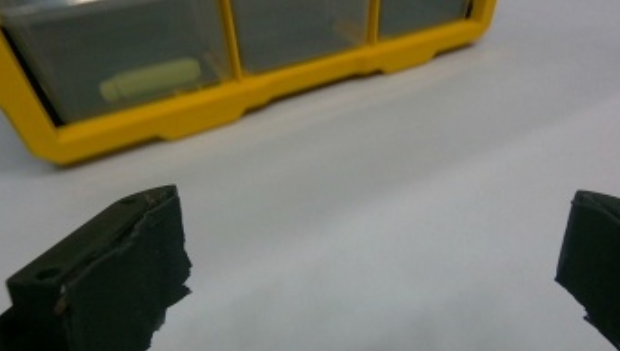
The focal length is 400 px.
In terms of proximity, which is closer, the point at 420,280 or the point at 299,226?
the point at 420,280

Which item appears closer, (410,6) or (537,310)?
(537,310)

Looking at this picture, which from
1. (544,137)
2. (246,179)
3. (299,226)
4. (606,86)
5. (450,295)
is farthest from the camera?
(606,86)

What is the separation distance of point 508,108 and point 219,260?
0.804 ft

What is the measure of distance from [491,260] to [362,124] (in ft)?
0.451

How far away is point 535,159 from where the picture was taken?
0.254 metres

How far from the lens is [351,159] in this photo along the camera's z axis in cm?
26.1

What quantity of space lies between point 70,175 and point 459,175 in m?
0.245

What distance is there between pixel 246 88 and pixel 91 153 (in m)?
0.109

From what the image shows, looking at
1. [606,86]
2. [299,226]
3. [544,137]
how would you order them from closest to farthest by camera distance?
[299,226] < [544,137] < [606,86]

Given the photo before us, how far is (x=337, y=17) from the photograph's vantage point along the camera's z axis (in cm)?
30.7

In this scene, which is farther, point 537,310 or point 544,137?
point 544,137

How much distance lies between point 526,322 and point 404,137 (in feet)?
0.479

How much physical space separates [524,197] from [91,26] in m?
0.268

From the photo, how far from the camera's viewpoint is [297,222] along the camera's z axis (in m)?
0.220

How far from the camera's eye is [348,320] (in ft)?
0.570

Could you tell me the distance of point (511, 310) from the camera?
17.3cm

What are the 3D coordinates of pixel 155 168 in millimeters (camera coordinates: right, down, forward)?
(-98, -4, 260)

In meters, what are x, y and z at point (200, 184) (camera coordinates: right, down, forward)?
(-0.066, 0.006, 0.246)

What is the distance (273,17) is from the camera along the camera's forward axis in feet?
0.921

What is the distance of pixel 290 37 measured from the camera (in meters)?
0.297

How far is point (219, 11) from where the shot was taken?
260 mm

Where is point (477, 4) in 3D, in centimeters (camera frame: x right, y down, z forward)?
(15.8, -16.1, 36.7)
